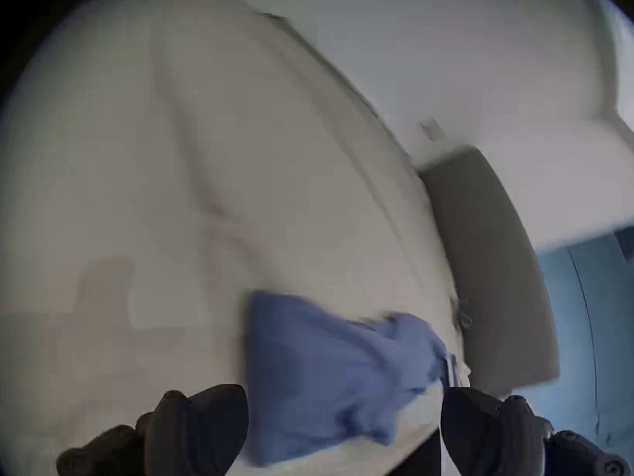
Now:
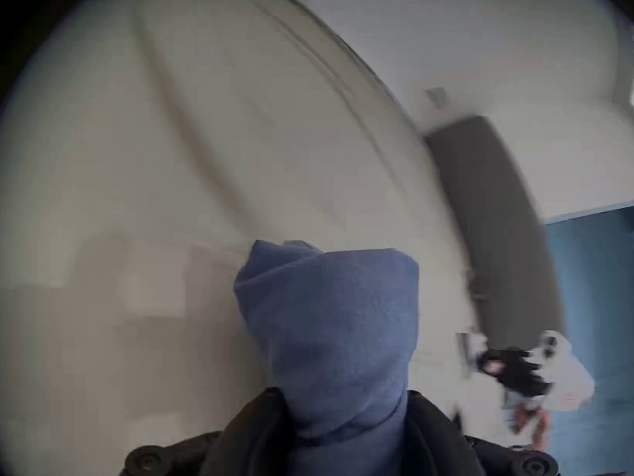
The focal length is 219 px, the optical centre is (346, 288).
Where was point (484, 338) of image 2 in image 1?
[468, 371]
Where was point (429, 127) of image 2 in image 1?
[424, 161]
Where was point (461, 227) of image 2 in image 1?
[449, 258]
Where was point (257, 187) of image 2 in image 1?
[224, 153]
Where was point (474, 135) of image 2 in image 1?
[467, 166]
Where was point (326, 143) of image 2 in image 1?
[301, 141]
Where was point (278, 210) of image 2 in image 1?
[237, 173]
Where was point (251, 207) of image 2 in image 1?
[214, 164]
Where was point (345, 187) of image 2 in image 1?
[312, 177]
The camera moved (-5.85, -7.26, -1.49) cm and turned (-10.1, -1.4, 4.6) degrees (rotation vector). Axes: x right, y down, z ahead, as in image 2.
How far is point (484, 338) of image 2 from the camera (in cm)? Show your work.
Match in image 1: (468, 371)
Lens distortion: too large to triangulate
Depth by eye ≈ 94.2 cm
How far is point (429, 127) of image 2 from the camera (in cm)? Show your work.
Match in image 1: (424, 161)
Lens distortion: too large to triangulate
Depth by eye ≈ 117.5 cm
